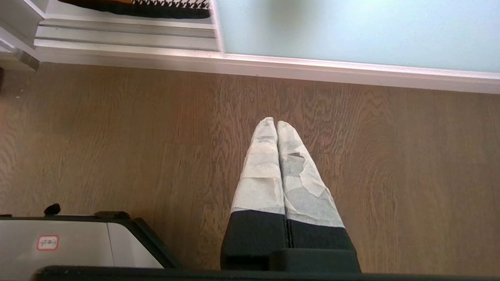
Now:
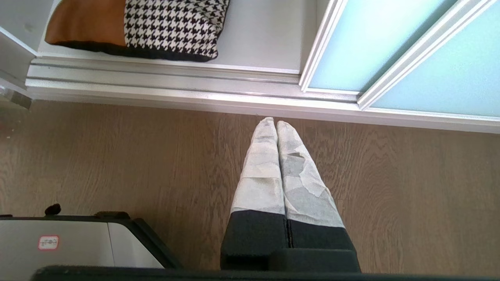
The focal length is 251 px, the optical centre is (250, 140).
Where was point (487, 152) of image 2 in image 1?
[478, 110]
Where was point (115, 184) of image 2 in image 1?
[121, 140]
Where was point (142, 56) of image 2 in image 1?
[147, 15]
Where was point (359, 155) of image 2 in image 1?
[356, 113]
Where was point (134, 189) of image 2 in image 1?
[139, 145]
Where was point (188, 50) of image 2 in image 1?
[191, 5]
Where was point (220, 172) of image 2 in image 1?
[222, 128]
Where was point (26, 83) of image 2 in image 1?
[35, 43]
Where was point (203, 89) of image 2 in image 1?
[206, 48]
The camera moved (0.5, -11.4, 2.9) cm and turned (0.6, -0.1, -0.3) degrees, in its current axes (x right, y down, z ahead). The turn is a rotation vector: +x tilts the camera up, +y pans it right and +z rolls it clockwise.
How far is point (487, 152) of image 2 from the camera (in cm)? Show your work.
In image 1: (478, 110)
Lens distortion: small
With the camera's turn undone = (478, 110) rotated by (-0.6, 0.1, 0.3) degrees = (479, 114)
Shift in y = 114 − 152 = -38 px
Pixels from centre = 114 − 140 = -26 px
Depth = (focal length × move down − pixels from centre × move ahead) ÷ shift = (251 × (-11.4) − (-26) × 2.9) ÷ (-38) = (-2861.4 − (-75.4)) ÷ (-38) = -2786 ÷ (-38) = 73.3 cm
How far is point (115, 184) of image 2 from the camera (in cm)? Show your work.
In image 1: (121, 140)
Lens distortion: small
With the camera's turn undone = (121, 140) rotated by (-0.6, 0.1, 0.3) degrees = (122, 142)
Shift in y = 142 − 184 = -42 px
Pixels from centre = 142 − 140 = 2 px
Depth = (focal length × move down − pixels from centre × move ahead) ÷ shift = (251 × (-11.4) − 2 × 2.9) ÷ (-42) = (-2861.4 − 5.8) ÷ (-42) = -2867.2 ÷ (-42) = 68.3 cm
